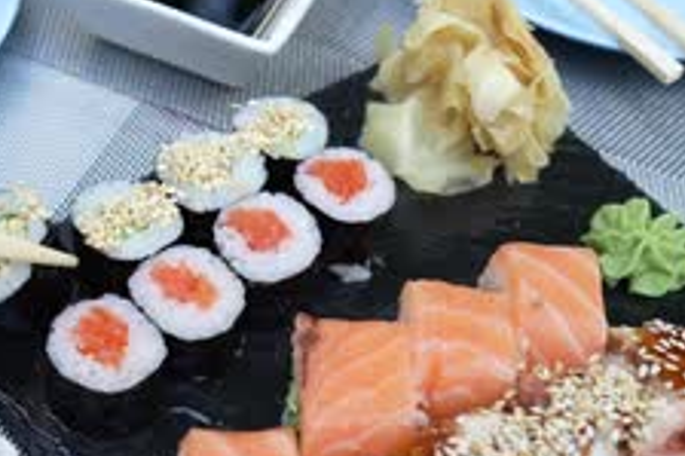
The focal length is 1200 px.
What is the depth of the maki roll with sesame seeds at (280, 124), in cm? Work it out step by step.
Edge pixels: (231, 123), (329, 131)
Physical size ≈ 2.8 cm
Apparent size = √((329 - 231)² + (131 - 123)²) = 98 px
Depth = focal length × physical size / apparent size = 1200 × 2.8 / 98 = 34.3 cm
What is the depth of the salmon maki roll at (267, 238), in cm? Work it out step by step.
Edge pixels: (213, 237), (322, 237)
Physical size ≈ 2.9 cm
Apparent size = 322 - 213 = 109 px
Depth = focal length × physical size / apparent size = 1200 × 2.9 / 109 = 31.9 cm
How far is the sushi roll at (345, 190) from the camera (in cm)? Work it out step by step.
Edge pixels: (294, 185), (396, 185)
Physical size ≈ 2.8 cm
Apparent size = 396 - 294 = 102 px
Depth = focal length × physical size / apparent size = 1200 × 2.8 / 102 = 32.9 cm
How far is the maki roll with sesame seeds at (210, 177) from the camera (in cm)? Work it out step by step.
Edge pixels: (154, 172), (266, 172)
Physical size ≈ 3.1 cm
Apparent size = 266 - 154 = 112 px
Depth = focal length × physical size / apparent size = 1200 × 3.1 / 112 = 33.2 cm
